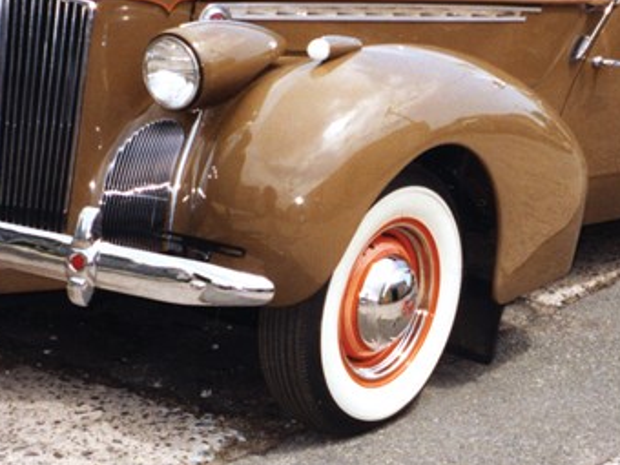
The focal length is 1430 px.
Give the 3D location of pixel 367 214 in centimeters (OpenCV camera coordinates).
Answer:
(15, -5, 363)

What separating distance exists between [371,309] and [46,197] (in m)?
0.89

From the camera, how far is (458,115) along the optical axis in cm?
376

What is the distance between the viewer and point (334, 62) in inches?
145

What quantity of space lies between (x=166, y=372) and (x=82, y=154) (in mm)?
782

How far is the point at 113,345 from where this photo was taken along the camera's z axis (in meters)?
4.30

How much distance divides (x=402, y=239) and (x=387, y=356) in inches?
12.7

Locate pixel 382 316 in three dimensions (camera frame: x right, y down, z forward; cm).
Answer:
(19, 22, 377)

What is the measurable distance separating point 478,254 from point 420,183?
15.2 inches

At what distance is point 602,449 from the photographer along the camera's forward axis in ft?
12.3

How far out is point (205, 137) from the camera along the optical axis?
11.7 ft

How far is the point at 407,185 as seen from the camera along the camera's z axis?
3.74m

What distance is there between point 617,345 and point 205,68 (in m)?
1.84

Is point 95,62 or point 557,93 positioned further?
point 557,93

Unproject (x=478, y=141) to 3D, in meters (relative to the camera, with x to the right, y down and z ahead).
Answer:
(0.45, -0.25, 3.83)

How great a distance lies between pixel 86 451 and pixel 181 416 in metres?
0.33

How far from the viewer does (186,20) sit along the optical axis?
376 cm

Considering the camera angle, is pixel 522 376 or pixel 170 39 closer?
pixel 170 39

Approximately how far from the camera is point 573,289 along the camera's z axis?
515 cm

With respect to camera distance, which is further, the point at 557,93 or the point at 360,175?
the point at 557,93

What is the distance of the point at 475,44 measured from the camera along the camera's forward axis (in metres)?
4.31
